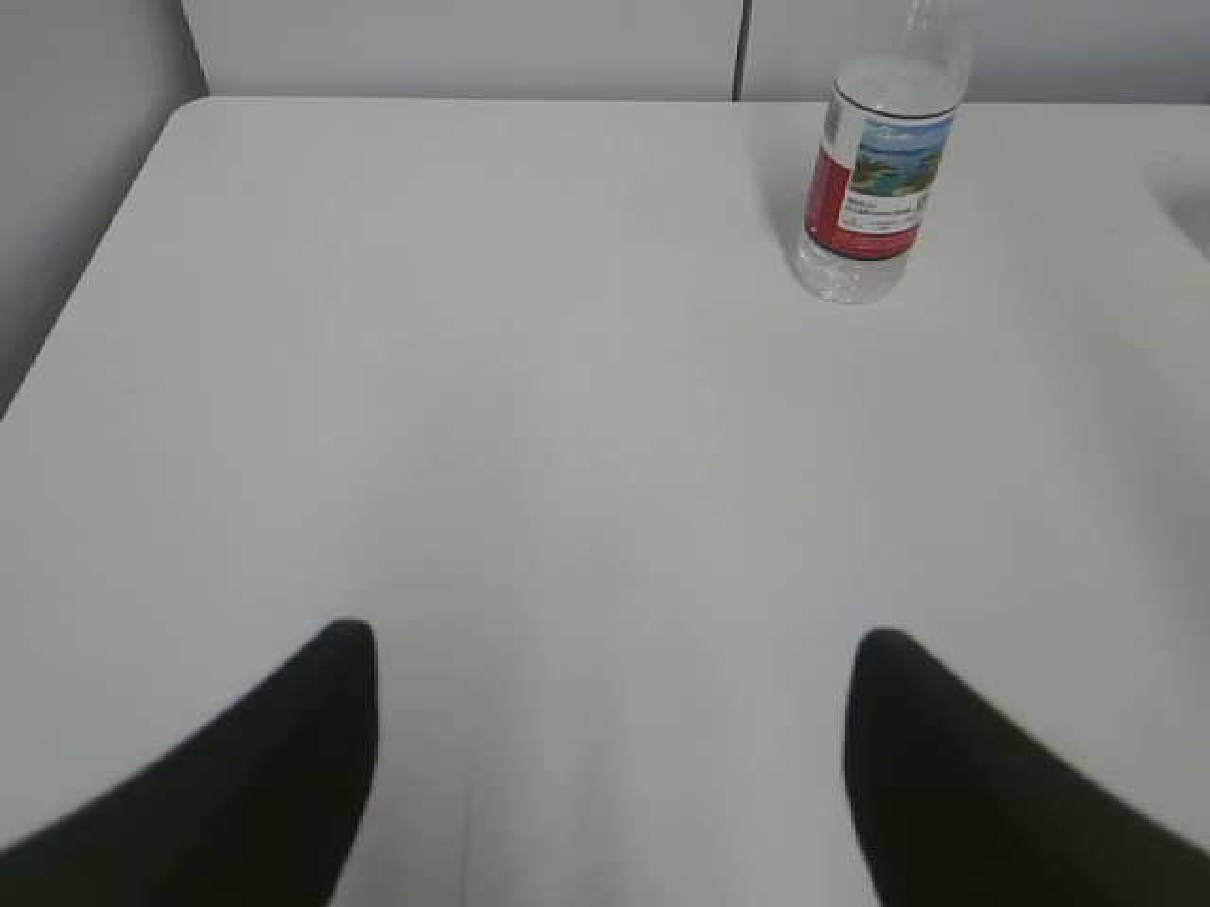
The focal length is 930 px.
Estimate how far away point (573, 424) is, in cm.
48.3
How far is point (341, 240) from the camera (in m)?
0.589
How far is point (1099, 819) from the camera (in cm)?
7.7
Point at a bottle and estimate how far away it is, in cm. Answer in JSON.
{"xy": [897, 99], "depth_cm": 47.1}
